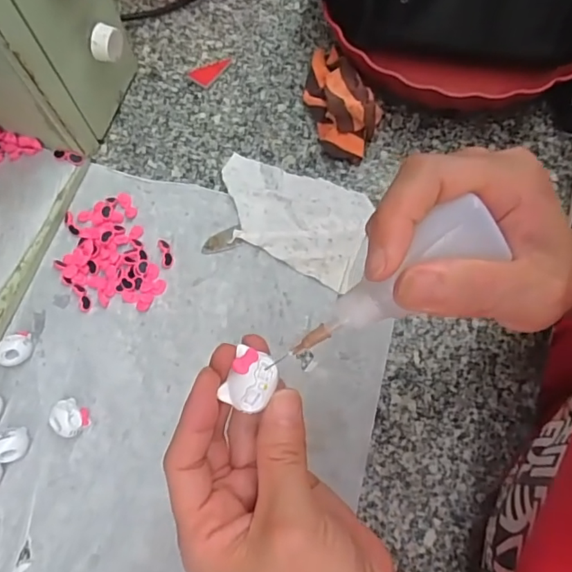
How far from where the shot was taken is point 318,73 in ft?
1.492

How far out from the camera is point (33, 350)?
378 millimetres

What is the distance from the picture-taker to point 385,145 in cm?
44.1

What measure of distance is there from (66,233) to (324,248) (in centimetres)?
21.1

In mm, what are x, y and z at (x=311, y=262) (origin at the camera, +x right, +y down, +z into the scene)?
(20, -19, 404)

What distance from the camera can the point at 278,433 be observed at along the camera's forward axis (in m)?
0.210

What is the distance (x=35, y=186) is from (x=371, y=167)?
0.275 metres

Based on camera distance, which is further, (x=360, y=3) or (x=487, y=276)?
(x=360, y=3)

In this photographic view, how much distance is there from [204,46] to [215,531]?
423mm

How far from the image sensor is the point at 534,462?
0.895ft

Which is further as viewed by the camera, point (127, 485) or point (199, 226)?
point (199, 226)

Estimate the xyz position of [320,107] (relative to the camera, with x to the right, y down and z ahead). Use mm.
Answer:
(29, -151, 436)

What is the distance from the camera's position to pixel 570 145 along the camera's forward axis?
1.440 feet

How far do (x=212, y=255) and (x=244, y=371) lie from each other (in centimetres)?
20.7

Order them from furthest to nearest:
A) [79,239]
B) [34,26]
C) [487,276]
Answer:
[79,239]
[34,26]
[487,276]

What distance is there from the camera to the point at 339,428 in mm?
364

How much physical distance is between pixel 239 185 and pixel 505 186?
0.268m

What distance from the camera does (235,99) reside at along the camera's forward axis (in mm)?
457

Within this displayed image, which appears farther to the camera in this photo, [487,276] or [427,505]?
[427,505]

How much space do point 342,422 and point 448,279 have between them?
211 millimetres

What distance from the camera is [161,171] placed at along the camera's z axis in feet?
1.421

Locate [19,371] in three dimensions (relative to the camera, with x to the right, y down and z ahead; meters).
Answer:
(-0.198, 0.063, 0.376)

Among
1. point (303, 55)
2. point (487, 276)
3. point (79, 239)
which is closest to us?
point (487, 276)
